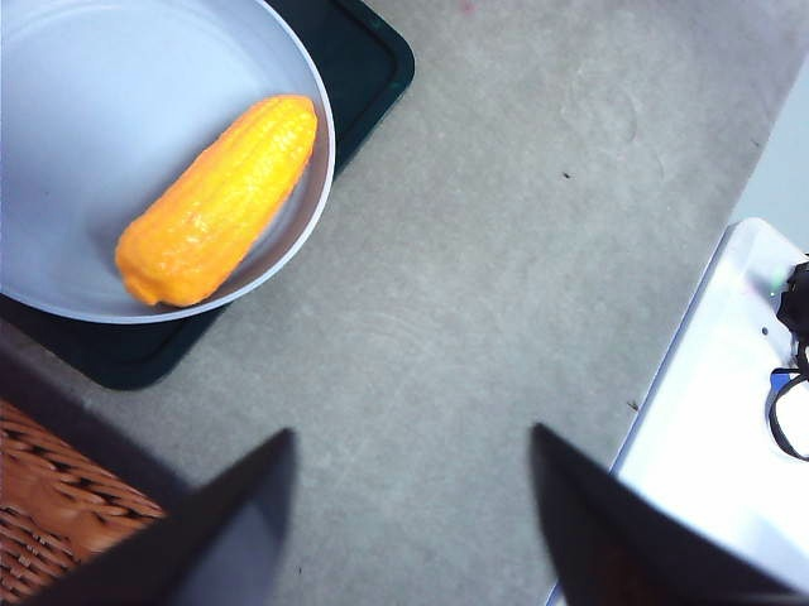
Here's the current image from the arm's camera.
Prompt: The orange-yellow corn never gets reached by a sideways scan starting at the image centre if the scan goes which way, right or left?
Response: right

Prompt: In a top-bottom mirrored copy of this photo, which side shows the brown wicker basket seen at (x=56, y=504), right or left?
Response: left

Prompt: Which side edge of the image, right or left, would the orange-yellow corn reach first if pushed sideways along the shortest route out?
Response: left

